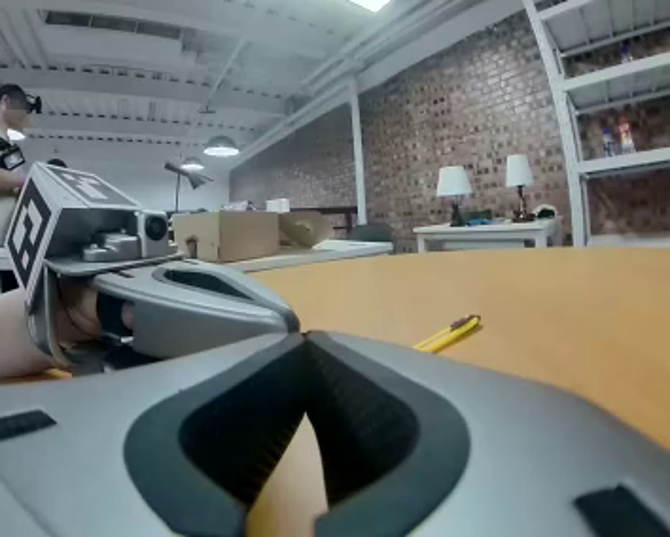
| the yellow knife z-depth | 27 centimeters |
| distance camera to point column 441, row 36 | 195 centimeters |
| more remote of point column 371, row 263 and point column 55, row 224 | point column 371, row 263 |
